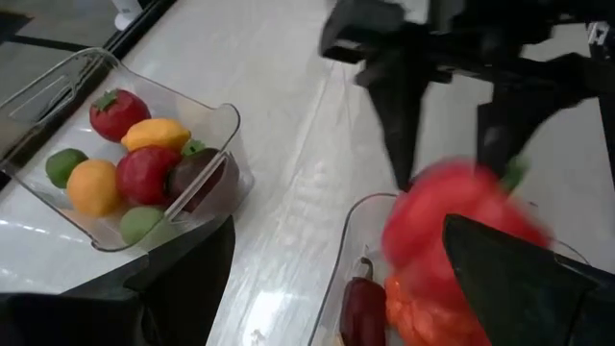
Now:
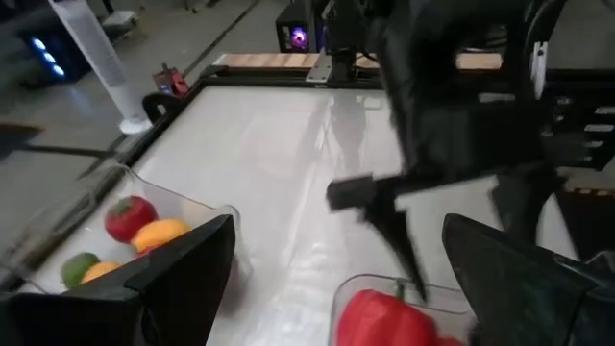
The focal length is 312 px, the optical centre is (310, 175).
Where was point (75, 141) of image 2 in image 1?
[66, 35]
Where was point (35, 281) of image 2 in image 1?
[20, 178]
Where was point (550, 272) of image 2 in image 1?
on the gripper
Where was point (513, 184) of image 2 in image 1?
moved
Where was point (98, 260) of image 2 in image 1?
[85, 158]
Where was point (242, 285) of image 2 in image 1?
[243, 195]
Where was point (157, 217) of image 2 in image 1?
[149, 115]
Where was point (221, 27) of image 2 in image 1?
out of view
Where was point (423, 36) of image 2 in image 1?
moved
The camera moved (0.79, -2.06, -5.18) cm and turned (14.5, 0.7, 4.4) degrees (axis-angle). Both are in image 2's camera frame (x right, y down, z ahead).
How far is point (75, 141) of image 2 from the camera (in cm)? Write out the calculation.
Same point in image 1: (66, 35)
Lens distortion: small
Without the rotation = (66, 35) rotated by (-14.5, -0.7, -4.4) degrees = (70, 139)
Disparity in x = 70 - 75 = -5 px, too small to triangulate
Depth by eye ~ 226.0 cm
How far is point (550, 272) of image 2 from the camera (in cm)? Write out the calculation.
Same point in image 1: it moves with the camera, so can't triangulate
Depth by eye ~ 6.4 cm
